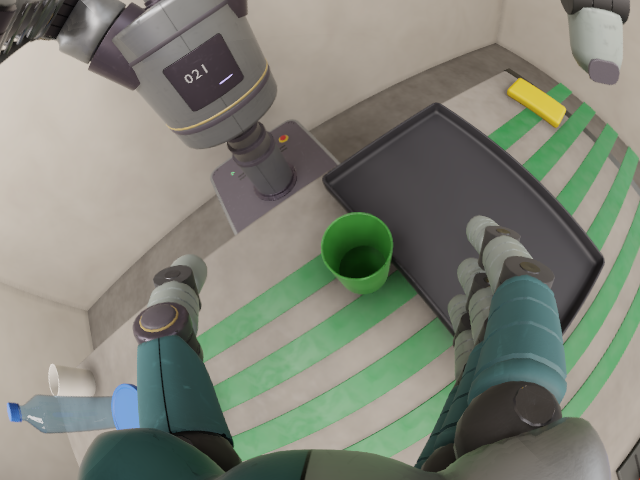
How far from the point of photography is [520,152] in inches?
14.38

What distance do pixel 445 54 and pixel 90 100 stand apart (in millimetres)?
2288

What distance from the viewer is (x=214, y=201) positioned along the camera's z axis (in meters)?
1.526

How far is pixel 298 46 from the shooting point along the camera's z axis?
1.055 meters

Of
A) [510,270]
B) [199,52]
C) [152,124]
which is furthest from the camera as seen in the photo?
[152,124]

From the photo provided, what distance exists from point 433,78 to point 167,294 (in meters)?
2.061

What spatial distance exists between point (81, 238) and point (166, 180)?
675 millimetres

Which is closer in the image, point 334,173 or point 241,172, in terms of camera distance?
point 334,173

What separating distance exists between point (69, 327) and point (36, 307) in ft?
1.032

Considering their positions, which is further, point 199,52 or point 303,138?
point 303,138

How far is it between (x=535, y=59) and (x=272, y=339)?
2819 mm

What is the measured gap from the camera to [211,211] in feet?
4.927

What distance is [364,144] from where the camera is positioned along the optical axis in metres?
1.420

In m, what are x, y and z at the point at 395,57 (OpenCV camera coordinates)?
(0.495, -1.195, 1.378)

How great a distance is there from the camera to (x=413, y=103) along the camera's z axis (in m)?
1.469

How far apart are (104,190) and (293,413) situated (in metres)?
1.405

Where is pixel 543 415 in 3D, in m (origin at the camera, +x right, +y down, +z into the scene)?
(0.050, 0.039, 0.033)

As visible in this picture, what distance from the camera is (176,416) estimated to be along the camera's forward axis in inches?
2.66

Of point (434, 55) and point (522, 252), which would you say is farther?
point (434, 55)

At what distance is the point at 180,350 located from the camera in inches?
3.98

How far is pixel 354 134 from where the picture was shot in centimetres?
146.6

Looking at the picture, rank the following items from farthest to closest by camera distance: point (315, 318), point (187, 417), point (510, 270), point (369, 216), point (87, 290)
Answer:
point (87, 290) → point (315, 318) → point (369, 216) → point (510, 270) → point (187, 417)

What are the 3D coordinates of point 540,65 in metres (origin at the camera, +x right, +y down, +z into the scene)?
(1.949, -1.543, 1.349)
